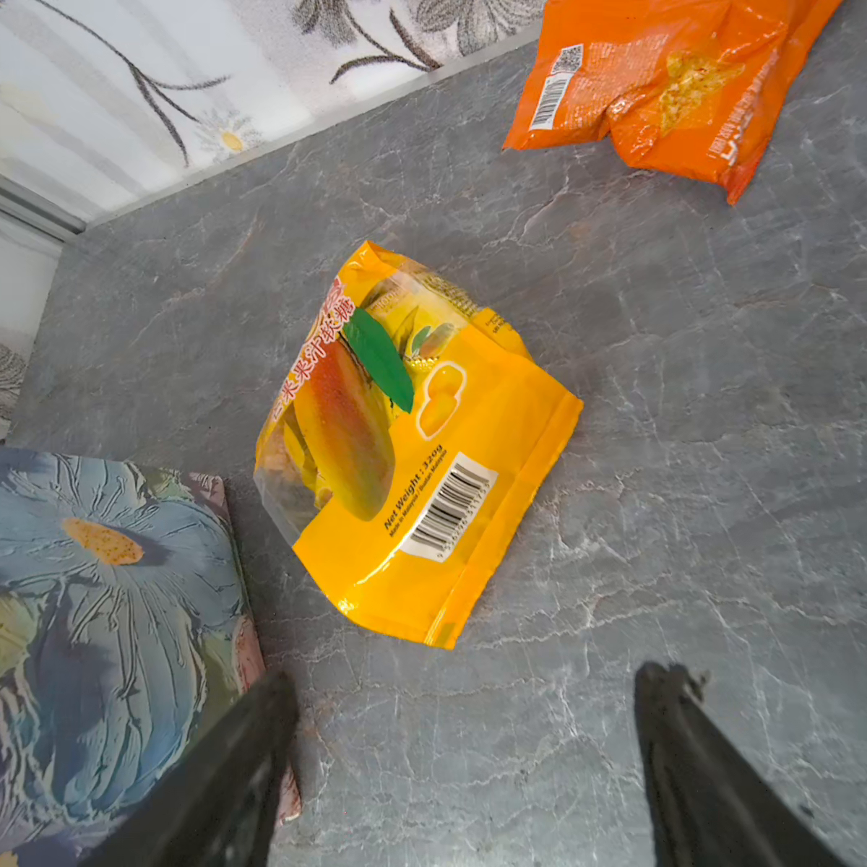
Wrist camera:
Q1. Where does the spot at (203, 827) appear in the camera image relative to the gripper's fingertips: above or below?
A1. Below.

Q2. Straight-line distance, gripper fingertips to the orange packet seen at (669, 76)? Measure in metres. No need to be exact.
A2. 0.27 metres.

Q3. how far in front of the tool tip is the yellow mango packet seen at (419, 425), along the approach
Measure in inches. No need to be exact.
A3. 5 inches.

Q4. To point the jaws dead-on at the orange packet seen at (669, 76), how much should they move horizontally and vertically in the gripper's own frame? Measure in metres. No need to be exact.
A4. 0.10 metres to the right, 0.12 metres up.

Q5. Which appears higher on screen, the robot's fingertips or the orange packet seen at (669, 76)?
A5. The orange packet seen at (669, 76).

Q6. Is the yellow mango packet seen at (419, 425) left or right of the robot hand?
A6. Left.

